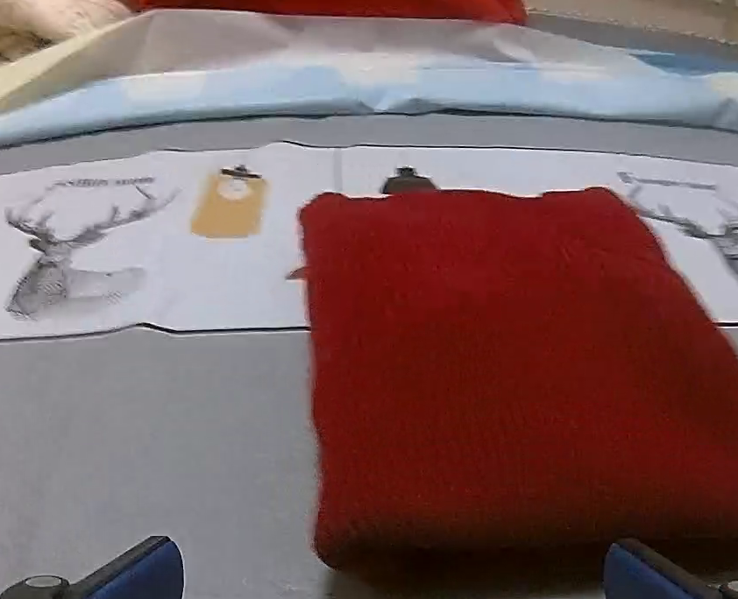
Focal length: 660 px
the deer-print cloth strip at column 73, row 242 depth value	54.5 centimeters.
camera range to the light blue sheet at column 504, row 90	83.1 centimeters.
depth order point column 482, row 149 vs the folded red knit garment at column 522, row 370 - farther	Point column 482, row 149.
point column 652, row 185 distance from lens	65.1 centimeters.
the deer-print cloth strip at column 73, row 242 / the light blue sheet at column 504, row 90 distance	57.1 centimeters.
point column 29, row 539 depth (from camera)	30.0 centimeters.
